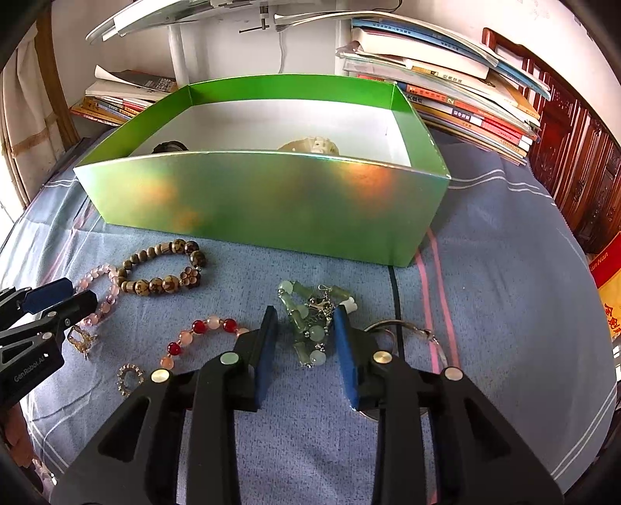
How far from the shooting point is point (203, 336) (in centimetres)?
12.4

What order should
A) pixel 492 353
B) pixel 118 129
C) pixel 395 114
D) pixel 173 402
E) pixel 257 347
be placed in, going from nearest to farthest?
pixel 173 402, pixel 257 347, pixel 492 353, pixel 118 129, pixel 395 114

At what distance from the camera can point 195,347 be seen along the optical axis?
11.9 centimetres

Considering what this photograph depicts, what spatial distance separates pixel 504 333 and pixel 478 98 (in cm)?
29.2

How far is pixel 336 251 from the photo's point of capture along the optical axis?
0.489 feet

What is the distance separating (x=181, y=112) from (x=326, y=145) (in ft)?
0.757

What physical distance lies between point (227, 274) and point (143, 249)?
8.5 centimetres

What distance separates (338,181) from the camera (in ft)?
0.346

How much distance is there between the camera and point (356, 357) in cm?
8.0

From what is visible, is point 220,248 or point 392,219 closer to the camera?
point 392,219

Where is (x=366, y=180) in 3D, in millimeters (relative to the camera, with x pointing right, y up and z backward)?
(27, 33, -102)

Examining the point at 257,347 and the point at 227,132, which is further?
the point at 227,132

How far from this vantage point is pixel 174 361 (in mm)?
113

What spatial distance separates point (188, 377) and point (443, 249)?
0.573ft

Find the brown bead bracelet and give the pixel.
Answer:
[163,268]

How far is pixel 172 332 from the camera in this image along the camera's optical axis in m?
0.124

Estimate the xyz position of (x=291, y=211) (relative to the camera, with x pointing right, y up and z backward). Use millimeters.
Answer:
(-8, 22, -127)

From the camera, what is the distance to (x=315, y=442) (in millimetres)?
89
